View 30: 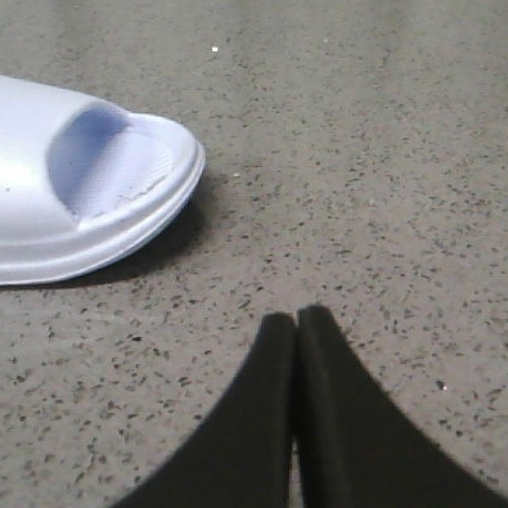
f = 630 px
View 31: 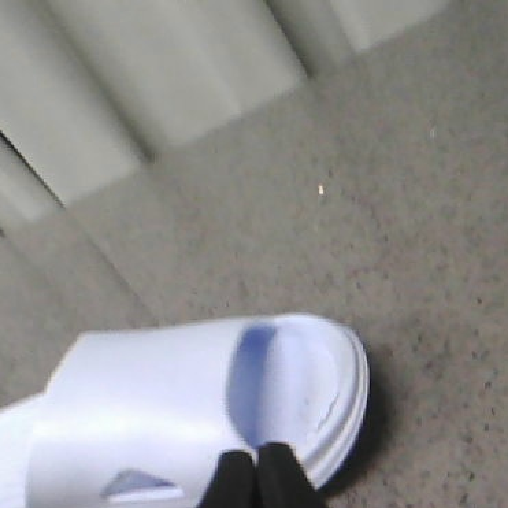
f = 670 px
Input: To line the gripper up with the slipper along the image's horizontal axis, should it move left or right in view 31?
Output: Left.
